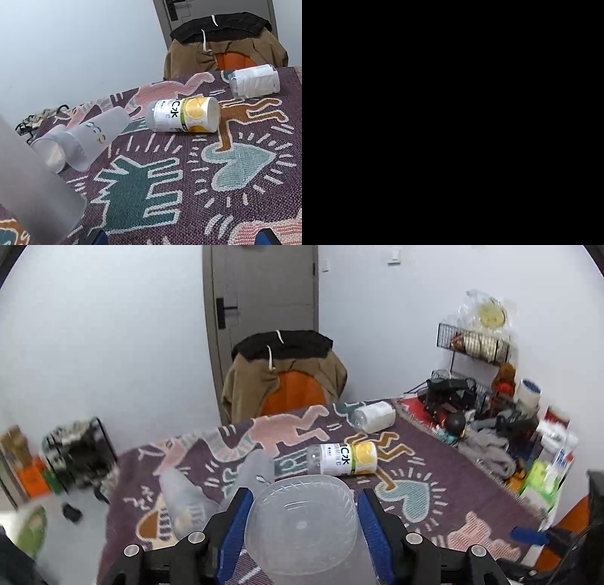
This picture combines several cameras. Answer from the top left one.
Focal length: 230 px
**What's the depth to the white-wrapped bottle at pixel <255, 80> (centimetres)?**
43.7 centimetres

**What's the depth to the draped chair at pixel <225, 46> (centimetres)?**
105.2 centimetres

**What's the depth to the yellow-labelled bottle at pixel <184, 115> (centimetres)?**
38.5 centimetres

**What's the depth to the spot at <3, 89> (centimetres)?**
208.8 centimetres

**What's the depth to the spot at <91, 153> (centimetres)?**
39.9 centimetres

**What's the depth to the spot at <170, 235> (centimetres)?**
23.1 centimetres

